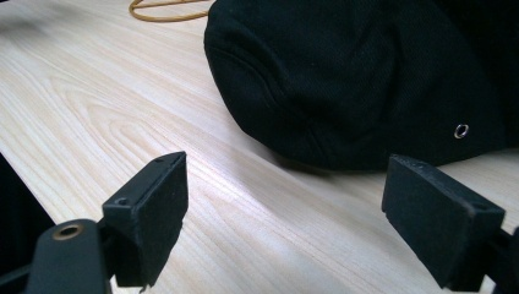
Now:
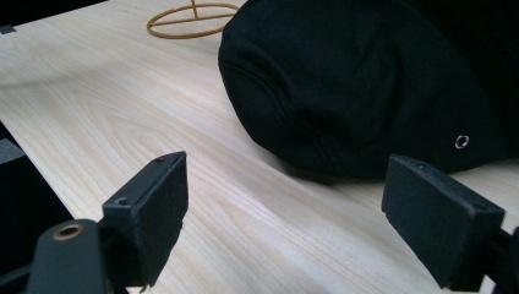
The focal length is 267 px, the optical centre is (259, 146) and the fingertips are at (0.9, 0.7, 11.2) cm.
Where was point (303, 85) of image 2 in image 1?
[295, 70]
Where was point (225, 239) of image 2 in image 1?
[213, 235]
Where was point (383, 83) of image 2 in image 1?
[381, 68]
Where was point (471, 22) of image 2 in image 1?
[477, 1]
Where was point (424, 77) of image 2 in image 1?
[424, 62]
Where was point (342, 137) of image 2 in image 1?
[336, 127]
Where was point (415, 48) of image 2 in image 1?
[416, 30]
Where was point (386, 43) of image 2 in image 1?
[385, 24]
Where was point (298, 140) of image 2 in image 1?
[290, 129]
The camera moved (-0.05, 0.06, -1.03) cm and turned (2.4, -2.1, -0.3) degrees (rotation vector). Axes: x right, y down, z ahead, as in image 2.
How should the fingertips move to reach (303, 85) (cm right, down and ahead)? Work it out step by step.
Match in image 1: (295, 70)
Lens distortion: small
With the camera's turn undone = (295, 70) rotated by (-2.4, 2.1, 0.3) degrees = (305, 82)
Shift in y = 82 − 85 = -3 px, too small to triangulate
Estimated depth ≈ 14.8 cm
Right of the camera = (x − centre x) × depth ÷ focal length = (303 − 259) × 14.8 ÷ 267 = 2.4 cm
Down from the camera = (y − centre y) × depth ÷ focal length = (85 − 146) × 14.8 ÷ 267 = -3.4 cm
Offset = (right, down, depth) − fingertips = (2.4, -3.4, 14.8) − (0.9, 0.7, 11.2) = (1.5, -4.1, 3.6) cm
If I closed now, would that point be between the fingertips? no
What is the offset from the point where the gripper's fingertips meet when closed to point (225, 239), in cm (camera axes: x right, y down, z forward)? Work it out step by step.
Match in image 1: (213, 235)
Lens distortion: small
With the camera's turn undone = (213, 235) rotated by (-2.4, 2.1, 0.3) degrees = (222, 247)
Shift in y = 247 − 239 = 8 px, too small to triangulate
Estimated depth ≈ 15.1 cm
Right of the camera = (x − centre x) × depth ÷ focal length = (225 − 259) × 15.1 ÷ 267 = -1.9 cm
Down from the camera = (y − centre y) × depth ÷ focal length = (239 − 146) × 15.1 ÷ 267 = 5.3 cm
Offset = (right, down, depth) − fingertips = (-1.9, 5.3, 15.1) − (0.9, 0.7, 11.2) = (-2.8, 4.6, 3.9) cm
If I closed now, would that point be between the fingertips? no
